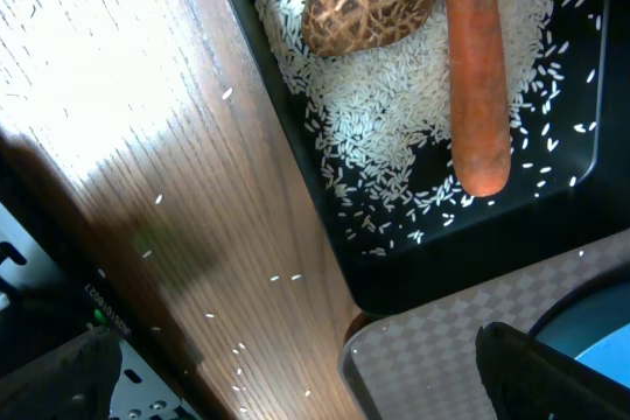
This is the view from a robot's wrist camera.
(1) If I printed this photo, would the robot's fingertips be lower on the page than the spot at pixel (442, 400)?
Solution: no
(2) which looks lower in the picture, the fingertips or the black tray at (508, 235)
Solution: the fingertips
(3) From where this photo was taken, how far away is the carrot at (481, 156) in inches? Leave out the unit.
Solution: 7.6
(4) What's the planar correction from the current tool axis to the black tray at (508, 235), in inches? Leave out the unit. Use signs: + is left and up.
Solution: [-5.3, -1.9]
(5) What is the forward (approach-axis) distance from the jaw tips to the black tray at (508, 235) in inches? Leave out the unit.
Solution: 5.5
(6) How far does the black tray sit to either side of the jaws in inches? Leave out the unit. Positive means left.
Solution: -5.3
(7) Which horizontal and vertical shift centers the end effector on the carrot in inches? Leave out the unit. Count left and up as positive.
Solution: [-3.7, 0.5]
